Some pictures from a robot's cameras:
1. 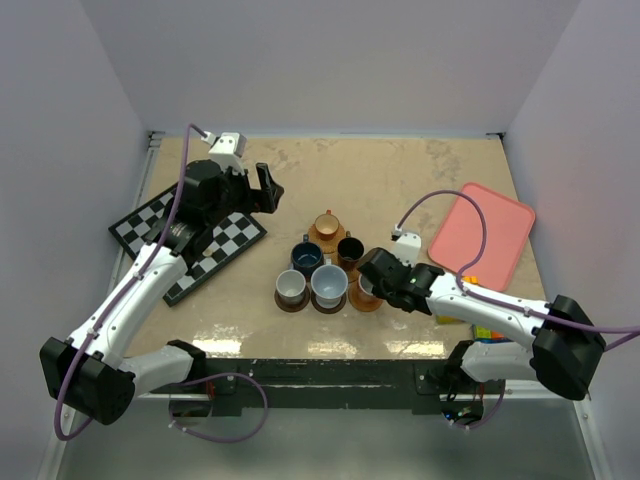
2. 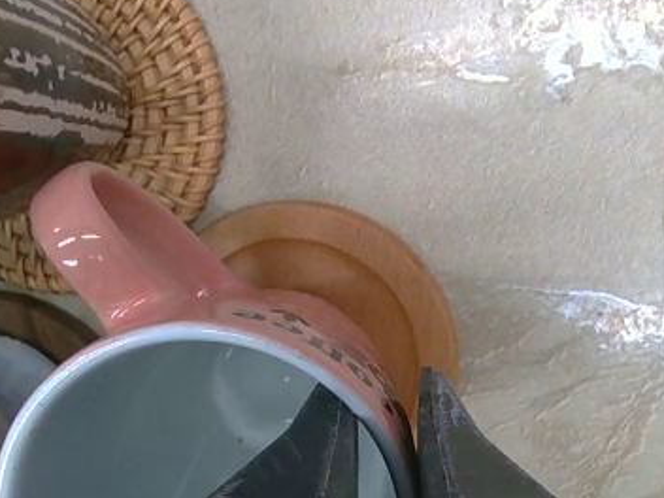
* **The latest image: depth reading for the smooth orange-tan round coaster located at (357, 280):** 198 mm
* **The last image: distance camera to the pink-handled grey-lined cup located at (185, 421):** 161 mm
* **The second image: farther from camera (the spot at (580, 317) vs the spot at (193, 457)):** The spot at (580, 317)
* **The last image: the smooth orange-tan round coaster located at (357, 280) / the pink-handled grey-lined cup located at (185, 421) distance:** 61 mm
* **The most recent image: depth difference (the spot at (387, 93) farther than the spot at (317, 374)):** 80 mm
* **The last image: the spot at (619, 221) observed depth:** 188 mm
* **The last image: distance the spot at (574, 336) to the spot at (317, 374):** 102 mm
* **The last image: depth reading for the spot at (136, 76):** 205 mm
